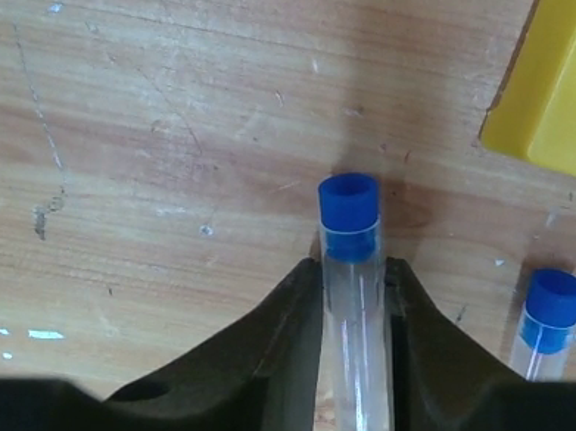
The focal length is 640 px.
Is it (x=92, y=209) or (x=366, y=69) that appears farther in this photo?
(x=92, y=209)

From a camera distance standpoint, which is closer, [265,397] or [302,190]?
[265,397]

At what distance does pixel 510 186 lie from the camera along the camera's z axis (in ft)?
0.447

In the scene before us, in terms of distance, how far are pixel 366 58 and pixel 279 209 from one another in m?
0.040

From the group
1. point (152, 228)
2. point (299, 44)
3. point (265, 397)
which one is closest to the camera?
point (265, 397)

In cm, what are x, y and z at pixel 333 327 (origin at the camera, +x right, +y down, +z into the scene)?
(1.1, 2.7, 15.2)

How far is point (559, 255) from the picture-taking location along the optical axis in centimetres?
14.2

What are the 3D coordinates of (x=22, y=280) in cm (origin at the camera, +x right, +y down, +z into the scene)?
(-6.4, 1.6, 16.5)

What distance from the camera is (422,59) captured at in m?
0.127

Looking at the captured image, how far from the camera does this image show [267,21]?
12.8 centimetres

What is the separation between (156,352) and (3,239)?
0.046 meters

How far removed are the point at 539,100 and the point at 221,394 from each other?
0.261 ft

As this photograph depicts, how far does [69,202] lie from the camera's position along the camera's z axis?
6.05 inches

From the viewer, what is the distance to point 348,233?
13.5cm

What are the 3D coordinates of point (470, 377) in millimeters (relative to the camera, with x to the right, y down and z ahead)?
(23, 21, 79)

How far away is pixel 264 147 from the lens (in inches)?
5.54

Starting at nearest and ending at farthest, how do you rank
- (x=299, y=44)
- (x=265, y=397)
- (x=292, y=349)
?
(x=265, y=397), (x=292, y=349), (x=299, y=44)

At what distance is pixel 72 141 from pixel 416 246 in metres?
0.080

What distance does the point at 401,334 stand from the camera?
0.098 meters

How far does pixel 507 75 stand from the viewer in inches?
4.94

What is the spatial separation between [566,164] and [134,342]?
4.50 inches

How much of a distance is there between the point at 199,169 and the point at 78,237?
35 millimetres
